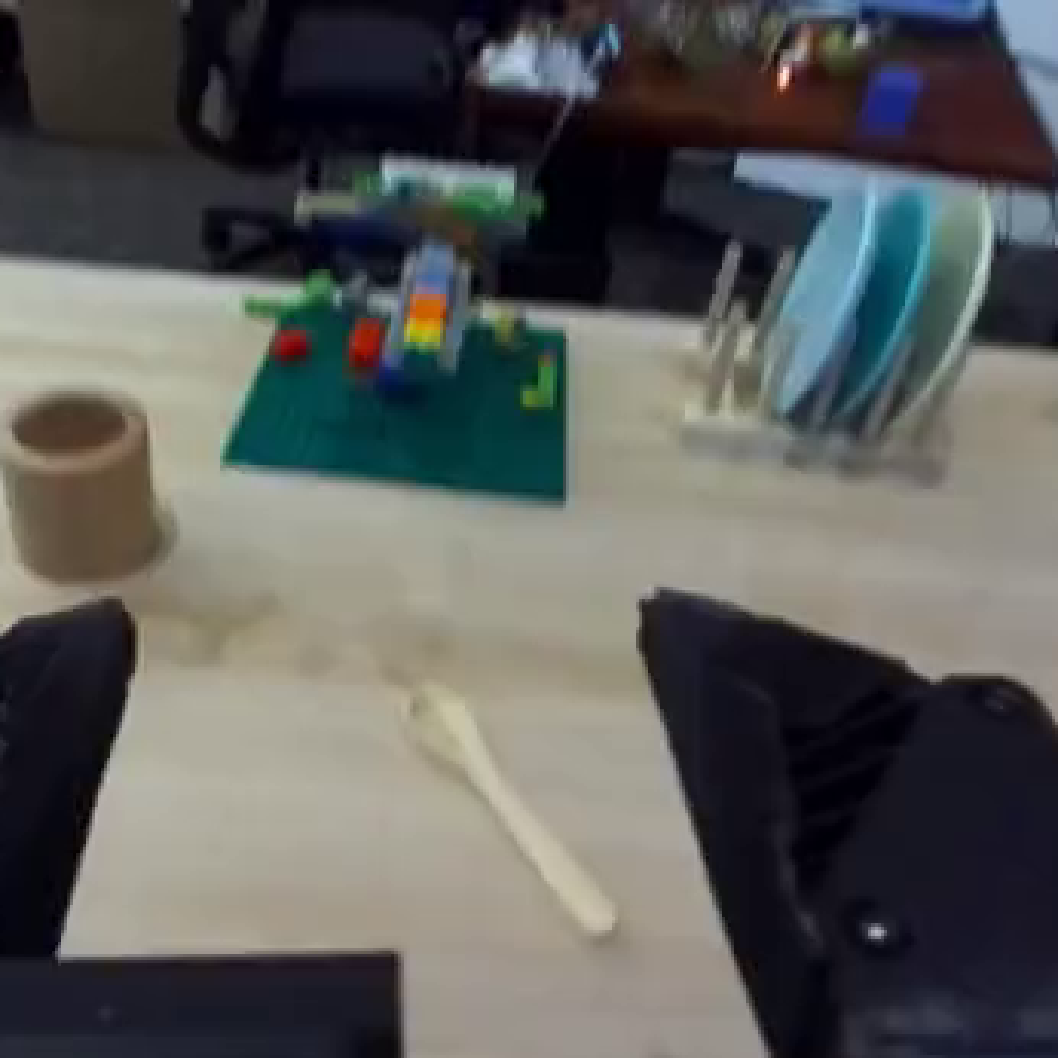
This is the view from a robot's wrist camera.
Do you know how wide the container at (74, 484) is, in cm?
5.6 centimeters

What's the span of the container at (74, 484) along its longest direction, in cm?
8.0 centimeters

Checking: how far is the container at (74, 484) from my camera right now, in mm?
423 millimeters

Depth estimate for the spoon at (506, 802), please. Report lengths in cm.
37.6 centimeters

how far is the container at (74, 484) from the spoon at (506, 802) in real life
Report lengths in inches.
7.8 inches

